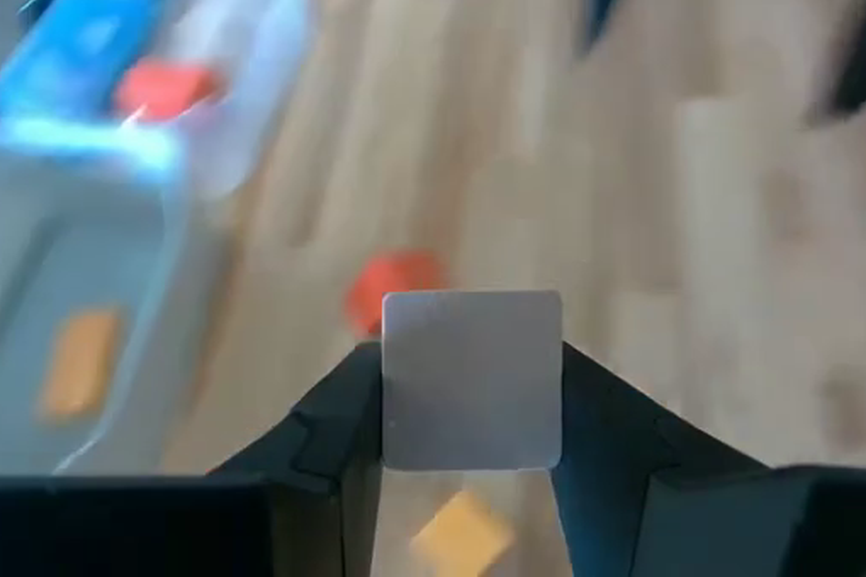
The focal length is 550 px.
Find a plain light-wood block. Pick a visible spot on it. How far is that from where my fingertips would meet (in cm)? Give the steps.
Where the fingertips would meet: at (464, 372), depth ≈ 11.0 cm
Plain light-wood block: at (472, 382), depth ≈ 8.7 cm
Forward = object depth - fingertip depth = 8.7 - 11.0 = -2.3 cm
Right of the fingertips ≈ -0.1 cm
Down from the fingertips ≈ -0.2 cm
Total distance = √(forward² + right² + down²) = √((-2.3)² + (-0.1)² + (-0.2)²) = 2.3 cm
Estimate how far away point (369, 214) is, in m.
0.35
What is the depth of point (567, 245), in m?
0.33
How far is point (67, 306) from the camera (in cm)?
34.3
